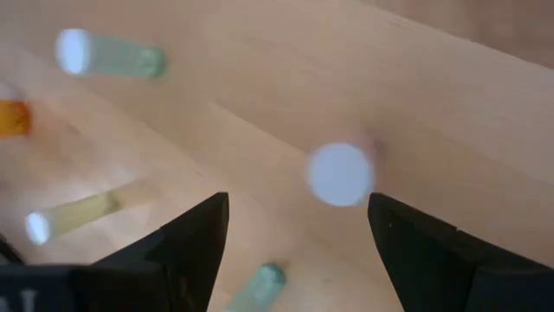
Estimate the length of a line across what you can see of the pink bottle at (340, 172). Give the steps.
Real span ≈ 2.6 cm
Endpoints: (340, 143), (340, 206)
Apparent span = 206 - 143 = 63 px
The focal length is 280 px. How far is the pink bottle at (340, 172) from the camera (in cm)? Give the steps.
Depth = focal length · real span / apparent span = 280 · 2.6 / 63 = 11.6 cm
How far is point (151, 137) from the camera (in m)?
0.237
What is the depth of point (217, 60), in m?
0.196
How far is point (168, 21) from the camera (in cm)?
20.7
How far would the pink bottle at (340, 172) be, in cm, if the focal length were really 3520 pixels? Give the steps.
Depth = focal length · real span / apparent span = 3520 · 2.6 / 63 = 145.3 cm
